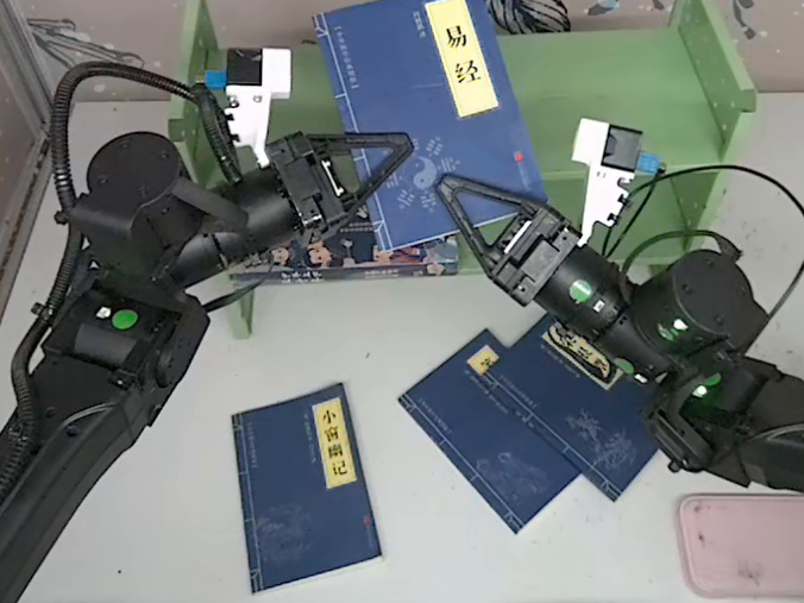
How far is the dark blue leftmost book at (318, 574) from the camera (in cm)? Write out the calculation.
Physical span ~ 12.6 cm
Edge pixels: (253, 595), (382, 554)
Span in pixels = sqrt((382 - 253)**2 + (595 - 554)**2) = 135 px
Focal length ~ 860 px
Distance from the camera = focal length * physical span / span in pixels = 860 * 12.6 / 135 = 80.3 cm
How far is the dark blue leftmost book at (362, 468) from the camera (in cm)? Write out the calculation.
Physical span ~ 18.0 cm
Edge pixels: (341, 381), (382, 554)
Span in pixels = sqrt((382 - 341)**2 + (554 - 381)**2) = 178 px
Distance from the camera = focal length * physical span / span in pixels = 860 * 18.0 / 178 = 87.0 cm
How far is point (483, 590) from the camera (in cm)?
82.0
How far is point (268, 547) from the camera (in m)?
0.838
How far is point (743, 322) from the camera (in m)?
0.541
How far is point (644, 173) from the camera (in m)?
0.621
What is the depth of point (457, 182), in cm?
61.9
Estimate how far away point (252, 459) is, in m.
0.895
